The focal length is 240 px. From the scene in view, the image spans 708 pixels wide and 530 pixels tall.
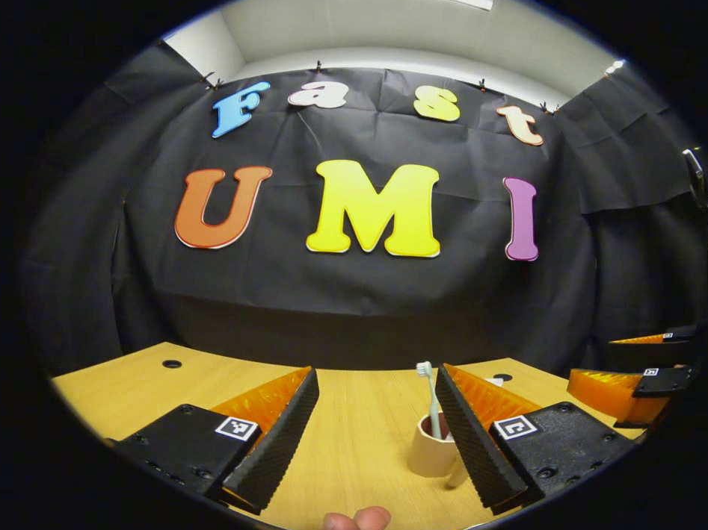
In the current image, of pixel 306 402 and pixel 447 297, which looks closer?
pixel 306 402

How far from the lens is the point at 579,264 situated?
0.56m

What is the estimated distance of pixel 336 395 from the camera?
1.371ft

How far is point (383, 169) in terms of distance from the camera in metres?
0.61

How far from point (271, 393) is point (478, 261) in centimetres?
60.9

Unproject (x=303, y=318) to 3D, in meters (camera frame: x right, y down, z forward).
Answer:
(-0.123, 0.145, 0.556)

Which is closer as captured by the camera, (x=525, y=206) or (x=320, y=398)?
(x=320, y=398)

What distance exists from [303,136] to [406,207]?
405mm

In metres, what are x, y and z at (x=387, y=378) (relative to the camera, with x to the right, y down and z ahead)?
(0.075, 0.315, 0.517)

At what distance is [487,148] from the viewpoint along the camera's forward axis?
624 millimetres

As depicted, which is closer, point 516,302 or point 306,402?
point 306,402

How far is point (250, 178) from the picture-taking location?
1.960 feet

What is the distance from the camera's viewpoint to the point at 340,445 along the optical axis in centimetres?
24.6

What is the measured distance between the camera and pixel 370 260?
1.909 feet

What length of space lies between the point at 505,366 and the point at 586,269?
1.660ft

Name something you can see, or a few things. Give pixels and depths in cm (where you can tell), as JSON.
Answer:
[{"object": "beige cup", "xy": [429, 454]}, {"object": "toothpaste", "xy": [496, 381]}, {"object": "wooden desktop", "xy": [354, 438], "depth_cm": 26.7}, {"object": "toothbrush", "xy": [435, 421], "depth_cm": 19.7}]

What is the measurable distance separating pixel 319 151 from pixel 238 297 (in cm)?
50.2

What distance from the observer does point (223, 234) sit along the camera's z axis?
56.8cm
